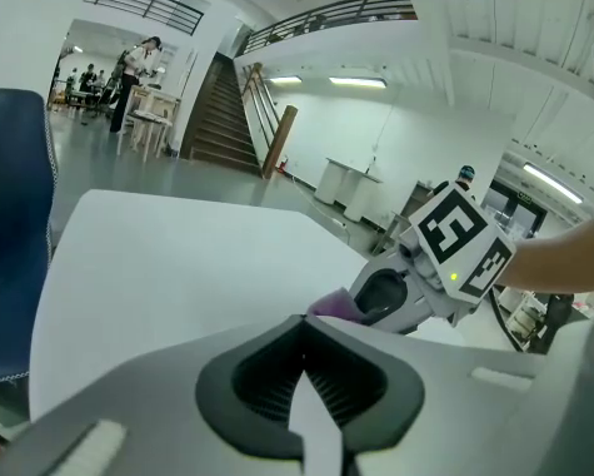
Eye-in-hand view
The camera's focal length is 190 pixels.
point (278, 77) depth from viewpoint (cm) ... 387
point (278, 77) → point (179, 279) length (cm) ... 557
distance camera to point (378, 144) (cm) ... 295
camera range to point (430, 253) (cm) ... 15
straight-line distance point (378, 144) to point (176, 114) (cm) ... 325
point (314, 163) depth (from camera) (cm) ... 391
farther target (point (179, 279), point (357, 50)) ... point (357, 50)
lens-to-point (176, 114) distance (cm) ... 201
